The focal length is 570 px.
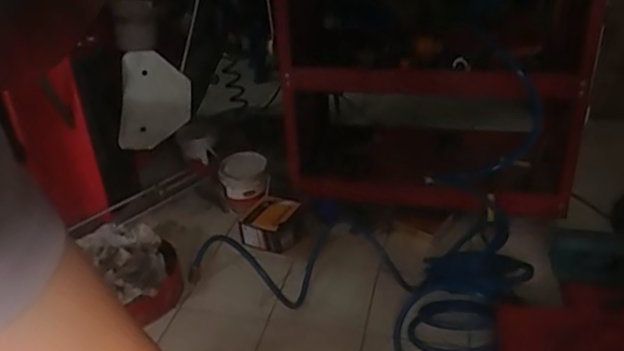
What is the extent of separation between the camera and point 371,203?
137.3 cm

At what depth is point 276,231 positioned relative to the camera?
129.3cm

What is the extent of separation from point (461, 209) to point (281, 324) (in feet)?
1.606

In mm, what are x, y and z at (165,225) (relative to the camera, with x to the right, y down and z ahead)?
(-372, 127, 1435)

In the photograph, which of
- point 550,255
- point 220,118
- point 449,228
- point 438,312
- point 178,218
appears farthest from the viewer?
point 220,118

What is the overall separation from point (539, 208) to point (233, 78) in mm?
903

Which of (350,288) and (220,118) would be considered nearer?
(350,288)

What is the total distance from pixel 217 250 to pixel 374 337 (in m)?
0.405

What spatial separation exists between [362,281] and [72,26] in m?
0.800

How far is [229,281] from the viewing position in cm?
119.8

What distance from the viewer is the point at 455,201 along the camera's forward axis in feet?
4.236

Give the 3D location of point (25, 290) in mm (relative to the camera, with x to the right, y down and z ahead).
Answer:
(-115, 46, 227)

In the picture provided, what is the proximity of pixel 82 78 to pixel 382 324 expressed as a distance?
0.806 m

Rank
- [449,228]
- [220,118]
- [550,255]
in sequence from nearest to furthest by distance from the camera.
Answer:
[550,255], [449,228], [220,118]

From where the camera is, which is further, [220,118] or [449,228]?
[220,118]

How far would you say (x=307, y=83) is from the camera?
1310 mm

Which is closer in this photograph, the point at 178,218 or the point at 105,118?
the point at 105,118

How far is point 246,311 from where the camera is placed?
1145 millimetres

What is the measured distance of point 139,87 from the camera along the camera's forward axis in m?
1.253

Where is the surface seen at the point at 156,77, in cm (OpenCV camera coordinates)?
(-34.3, -21.5, 124.7)

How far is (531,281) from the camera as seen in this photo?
103.5 cm

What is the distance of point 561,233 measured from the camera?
98.5cm

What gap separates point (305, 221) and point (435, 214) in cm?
31.4
